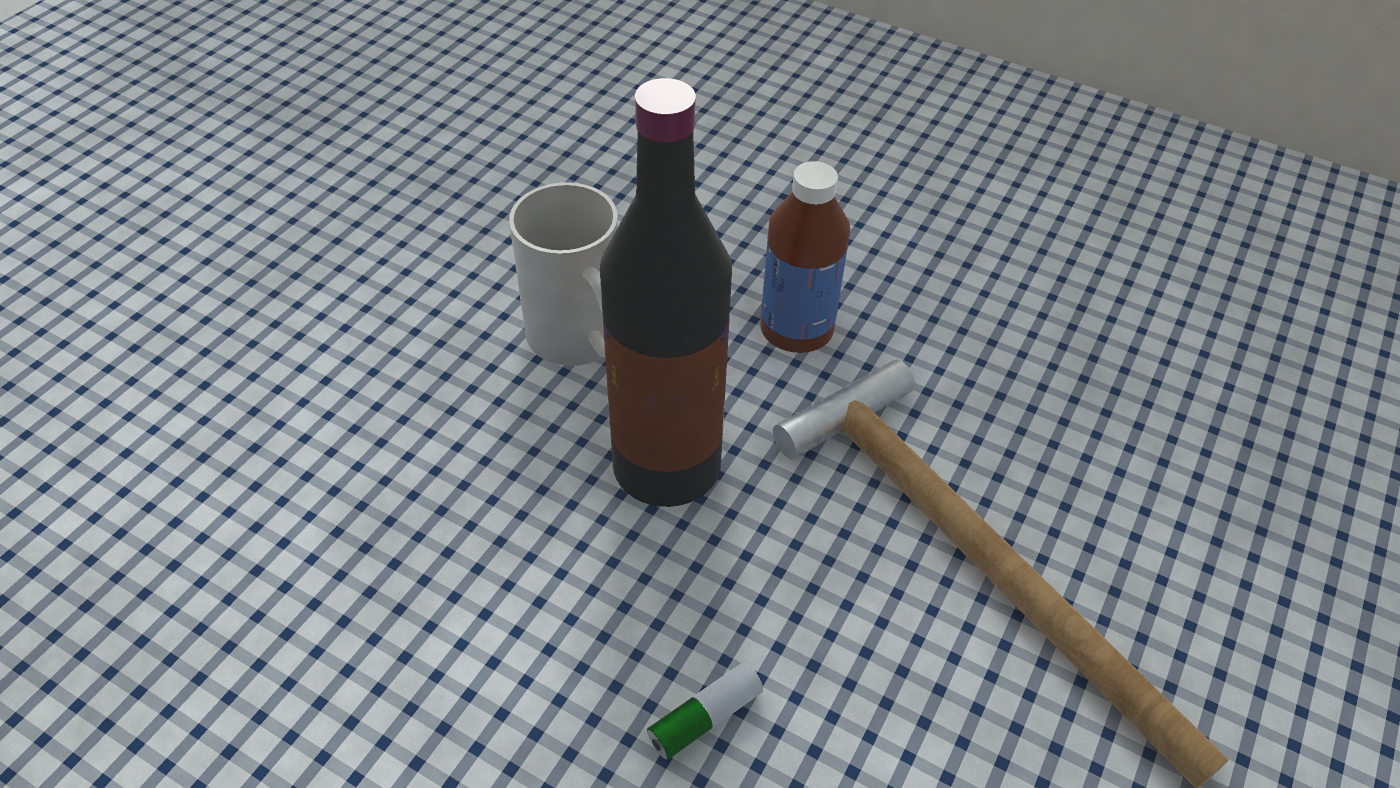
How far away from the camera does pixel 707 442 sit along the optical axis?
0.72 meters

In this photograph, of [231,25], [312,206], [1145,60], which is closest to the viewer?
[312,206]

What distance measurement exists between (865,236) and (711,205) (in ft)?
0.44

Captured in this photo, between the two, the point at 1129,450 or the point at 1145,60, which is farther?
the point at 1145,60

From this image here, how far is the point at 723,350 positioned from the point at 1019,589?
0.782 feet

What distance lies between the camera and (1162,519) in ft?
2.49

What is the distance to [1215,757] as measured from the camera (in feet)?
2.05

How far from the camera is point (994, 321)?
2.883ft

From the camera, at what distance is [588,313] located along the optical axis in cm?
80.3

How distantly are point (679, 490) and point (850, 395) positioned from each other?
5.65 inches

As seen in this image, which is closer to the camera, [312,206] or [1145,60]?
[312,206]

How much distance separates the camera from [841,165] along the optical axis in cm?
100.2

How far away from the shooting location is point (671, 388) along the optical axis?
0.67m

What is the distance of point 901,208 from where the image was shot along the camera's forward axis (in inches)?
38.01

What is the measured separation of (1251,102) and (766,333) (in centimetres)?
52.9

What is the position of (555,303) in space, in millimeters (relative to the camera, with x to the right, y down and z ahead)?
(-102, -64, 790)

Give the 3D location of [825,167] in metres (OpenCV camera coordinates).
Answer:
(0.086, -0.155, 0.765)
